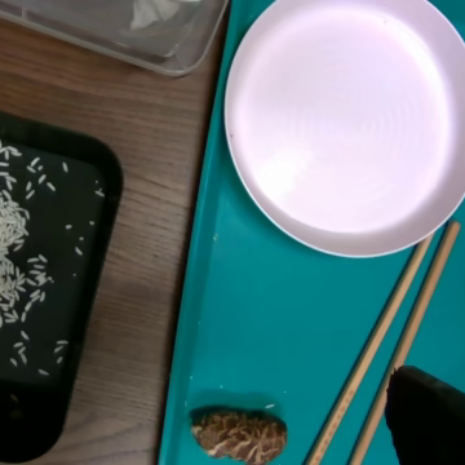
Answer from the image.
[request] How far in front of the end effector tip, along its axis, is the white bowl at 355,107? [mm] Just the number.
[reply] 232
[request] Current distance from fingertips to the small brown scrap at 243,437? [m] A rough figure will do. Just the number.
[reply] 0.19
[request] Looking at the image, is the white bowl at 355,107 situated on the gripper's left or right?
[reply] right
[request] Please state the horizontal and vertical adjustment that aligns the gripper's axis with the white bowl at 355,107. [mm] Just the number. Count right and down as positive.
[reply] [118, -22]
